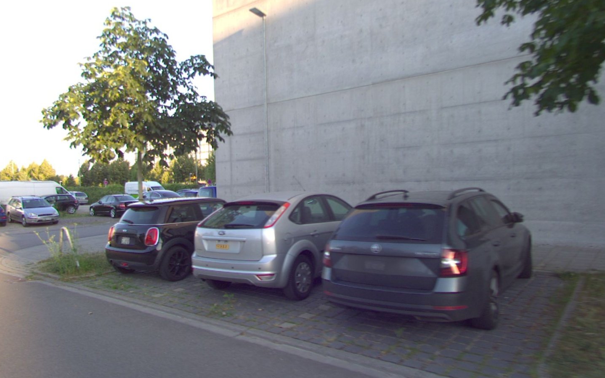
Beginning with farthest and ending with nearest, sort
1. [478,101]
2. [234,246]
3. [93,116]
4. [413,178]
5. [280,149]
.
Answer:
1. [280,149]
2. [413,178]
3. [478,101]
4. [93,116]
5. [234,246]

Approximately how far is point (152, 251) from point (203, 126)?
156 inches

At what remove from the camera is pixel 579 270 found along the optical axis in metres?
6.78

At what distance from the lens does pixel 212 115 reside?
1005 cm

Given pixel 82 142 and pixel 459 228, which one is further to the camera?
pixel 82 142

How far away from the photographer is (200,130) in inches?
413

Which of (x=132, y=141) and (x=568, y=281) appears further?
(x=132, y=141)

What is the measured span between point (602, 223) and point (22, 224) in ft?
81.2

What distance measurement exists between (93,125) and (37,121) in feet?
4.51

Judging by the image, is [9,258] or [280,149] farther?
[280,149]

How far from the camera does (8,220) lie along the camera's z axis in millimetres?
23274

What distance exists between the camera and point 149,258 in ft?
23.0

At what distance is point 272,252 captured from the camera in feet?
17.8

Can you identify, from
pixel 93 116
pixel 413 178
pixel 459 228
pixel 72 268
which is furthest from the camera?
pixel 413 178

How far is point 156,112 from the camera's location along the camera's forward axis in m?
8.59

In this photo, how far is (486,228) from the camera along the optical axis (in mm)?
4606

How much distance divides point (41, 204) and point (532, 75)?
26285mm

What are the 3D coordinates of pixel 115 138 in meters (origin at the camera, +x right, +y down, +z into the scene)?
(-3.85, -1.01, 8.41)

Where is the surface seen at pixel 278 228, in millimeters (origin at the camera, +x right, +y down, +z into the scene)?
(-327, 504, 5516)

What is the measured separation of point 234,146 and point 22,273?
8043 millimetres

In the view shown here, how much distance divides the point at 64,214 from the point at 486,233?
29648 millimetres

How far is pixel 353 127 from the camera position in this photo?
12326mm

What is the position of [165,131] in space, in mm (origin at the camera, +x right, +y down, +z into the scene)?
(-3047, -1235, 9136)
